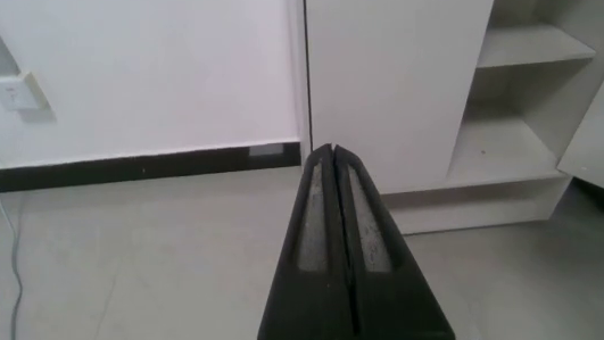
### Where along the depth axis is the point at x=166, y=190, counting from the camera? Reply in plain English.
The range from the camera to the point at x=166, y=190 is 28.5 inches.

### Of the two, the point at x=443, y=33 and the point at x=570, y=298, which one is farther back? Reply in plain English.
In this photo, of the point at x=443, y=33 and the point at x=570, y=298, the more distant one is the point at x=570, y=298.

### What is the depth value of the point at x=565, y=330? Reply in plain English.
Along the camera's viewing axis, the point at x=565, y=330 is 20.5 inches out.

